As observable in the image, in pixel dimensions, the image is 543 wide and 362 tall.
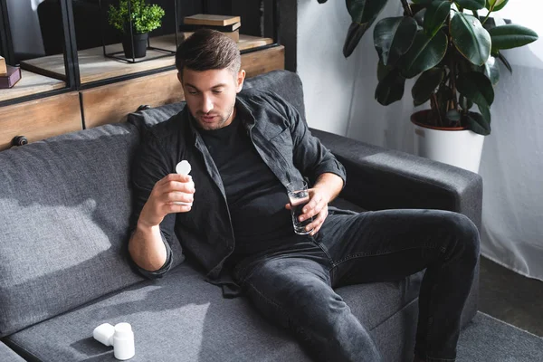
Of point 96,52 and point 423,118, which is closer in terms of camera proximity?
point 96,52

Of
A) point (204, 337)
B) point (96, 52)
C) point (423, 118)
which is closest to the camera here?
point (204, 337)

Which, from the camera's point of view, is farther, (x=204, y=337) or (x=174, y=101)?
(x=174, y=101)

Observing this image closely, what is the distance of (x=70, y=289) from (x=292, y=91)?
115cm

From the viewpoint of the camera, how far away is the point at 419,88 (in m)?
2.70

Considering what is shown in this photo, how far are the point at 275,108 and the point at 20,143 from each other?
2.57 ft

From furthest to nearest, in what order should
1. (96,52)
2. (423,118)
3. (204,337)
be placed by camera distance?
(423,118), (96,52), (204,337)

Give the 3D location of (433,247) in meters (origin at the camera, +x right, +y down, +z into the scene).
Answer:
(0.46, 0.19, 1.97)

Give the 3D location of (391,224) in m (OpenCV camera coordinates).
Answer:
(0.35, 0.13, 2.04)

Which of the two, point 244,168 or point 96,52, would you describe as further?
point 96,52

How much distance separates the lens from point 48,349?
1665mm

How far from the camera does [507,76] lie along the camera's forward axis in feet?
9.23

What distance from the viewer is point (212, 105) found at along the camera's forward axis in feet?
6.34

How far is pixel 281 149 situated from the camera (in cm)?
213

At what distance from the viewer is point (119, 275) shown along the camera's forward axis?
1.89 metres

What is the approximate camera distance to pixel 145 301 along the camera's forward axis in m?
1.86

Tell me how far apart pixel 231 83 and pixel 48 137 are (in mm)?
573

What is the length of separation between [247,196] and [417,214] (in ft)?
1.66

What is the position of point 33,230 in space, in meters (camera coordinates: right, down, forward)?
(-0.61, 0.13, 1.77)

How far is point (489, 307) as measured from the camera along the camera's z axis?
103 inches

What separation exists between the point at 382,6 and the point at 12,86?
4.33 feet

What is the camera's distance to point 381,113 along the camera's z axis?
3309mm

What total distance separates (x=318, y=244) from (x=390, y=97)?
1.01 meters
